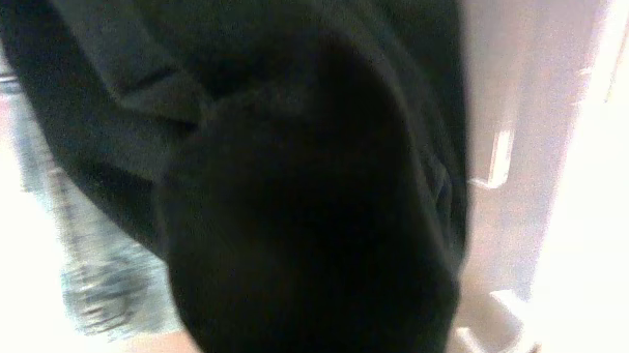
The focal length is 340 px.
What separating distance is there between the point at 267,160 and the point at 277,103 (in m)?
0.03

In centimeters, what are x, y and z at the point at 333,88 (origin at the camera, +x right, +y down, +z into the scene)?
(0.9, -4.4, 16.8)

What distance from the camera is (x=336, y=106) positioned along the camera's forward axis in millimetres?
168

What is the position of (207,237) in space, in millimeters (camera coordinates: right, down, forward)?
(-48, 27, 151)

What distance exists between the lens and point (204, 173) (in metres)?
0.15

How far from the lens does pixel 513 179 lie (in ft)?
1.06

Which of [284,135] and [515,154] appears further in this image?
[515,154]

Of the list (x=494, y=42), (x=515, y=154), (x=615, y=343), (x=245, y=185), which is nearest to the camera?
(x=245, y=185)

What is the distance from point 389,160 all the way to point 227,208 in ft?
0.27

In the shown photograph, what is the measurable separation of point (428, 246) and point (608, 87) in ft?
0.94

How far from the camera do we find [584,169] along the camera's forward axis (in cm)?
34.5

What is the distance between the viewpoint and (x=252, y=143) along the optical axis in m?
0.16

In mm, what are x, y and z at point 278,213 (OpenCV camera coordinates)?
(-17, 17, 156)

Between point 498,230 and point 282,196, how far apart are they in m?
0.28

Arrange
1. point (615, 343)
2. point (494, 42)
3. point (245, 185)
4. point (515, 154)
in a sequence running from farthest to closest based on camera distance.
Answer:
point (615, 343)
point (515, 154)
point (494, 42)
point (245, 185)

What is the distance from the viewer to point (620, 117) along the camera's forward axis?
31.3cm

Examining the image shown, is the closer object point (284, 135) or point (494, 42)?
point (284, 135)

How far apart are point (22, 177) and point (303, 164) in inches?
5.30

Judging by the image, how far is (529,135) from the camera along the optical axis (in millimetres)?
309

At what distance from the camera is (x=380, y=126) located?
6.87 inches

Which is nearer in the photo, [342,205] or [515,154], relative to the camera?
[342,205]

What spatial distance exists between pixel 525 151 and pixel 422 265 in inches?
8.50

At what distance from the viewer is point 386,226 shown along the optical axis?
16.9 cm
